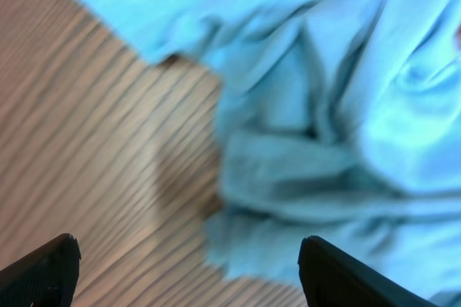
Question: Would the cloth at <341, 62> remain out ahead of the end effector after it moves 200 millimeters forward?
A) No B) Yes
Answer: A)

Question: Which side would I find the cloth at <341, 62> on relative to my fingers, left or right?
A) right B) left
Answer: A)

